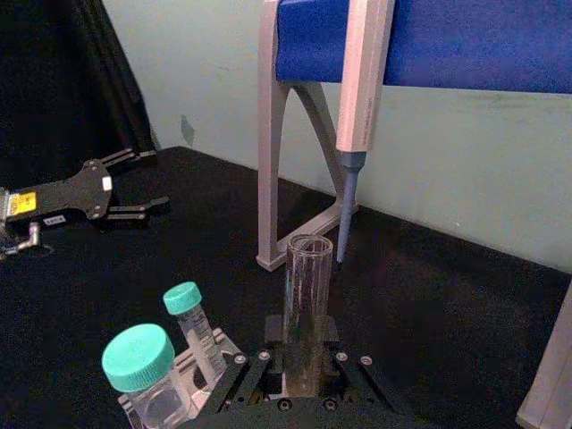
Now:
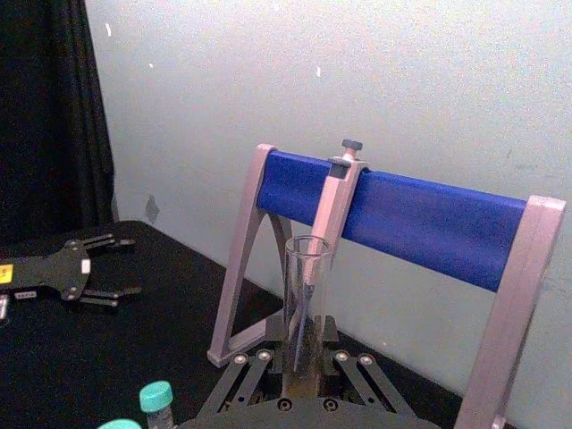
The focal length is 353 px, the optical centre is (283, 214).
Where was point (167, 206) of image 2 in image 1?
[199, 122]
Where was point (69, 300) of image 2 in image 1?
[94, 219]
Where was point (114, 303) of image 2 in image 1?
[142, 216]
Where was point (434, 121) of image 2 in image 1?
out of view
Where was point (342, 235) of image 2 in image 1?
[384, 81]
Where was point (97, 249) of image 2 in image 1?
[119, 166]
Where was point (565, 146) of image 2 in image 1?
out of view
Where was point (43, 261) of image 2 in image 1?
[64, 184]
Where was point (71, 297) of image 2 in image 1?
[96, 215]
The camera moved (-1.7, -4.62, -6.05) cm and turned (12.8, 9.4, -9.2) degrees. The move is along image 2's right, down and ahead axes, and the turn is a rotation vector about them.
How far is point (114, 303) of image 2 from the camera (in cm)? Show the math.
In image 1: (142, 216)
Lens distortion: small
Corrected for the turn = (142, 216) rotated by (-12.8, -9.4, 9.2) degrees = (61, 269)
Shift in x = 61 - 114 = -53 px
Pixels from centre = 61 - 283 = -222 px
Depth = (focal length × move right - pixels from centre × move ahead) / shift = (353 × (-1.7) - (-222) × (-6.05)) / (-53) = (-600.1 - 1343.1) / (-53) = -1943.2 / (-53) = 36.7 cm
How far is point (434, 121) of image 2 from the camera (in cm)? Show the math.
In image 1: out of view, so can't triangulate
Depth by eye ≈ 37.7 cm
